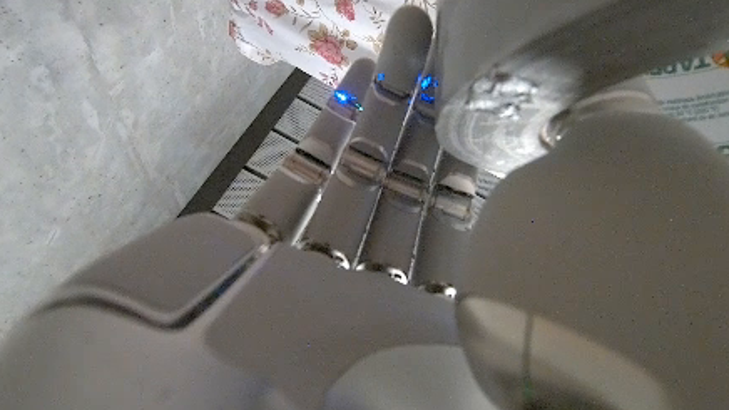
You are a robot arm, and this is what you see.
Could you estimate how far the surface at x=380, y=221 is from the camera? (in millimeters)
The depth is 111 millimeters.

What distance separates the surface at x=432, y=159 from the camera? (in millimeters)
Maybe 119 millimeters.

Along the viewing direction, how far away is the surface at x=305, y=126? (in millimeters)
Somewhere near 1568 millimeters.

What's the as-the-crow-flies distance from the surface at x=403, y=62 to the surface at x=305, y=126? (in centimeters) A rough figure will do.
roughly 149 centimeters

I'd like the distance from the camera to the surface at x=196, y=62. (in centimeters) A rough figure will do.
Around 101 centimeters.

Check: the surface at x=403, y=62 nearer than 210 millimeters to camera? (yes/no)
yes

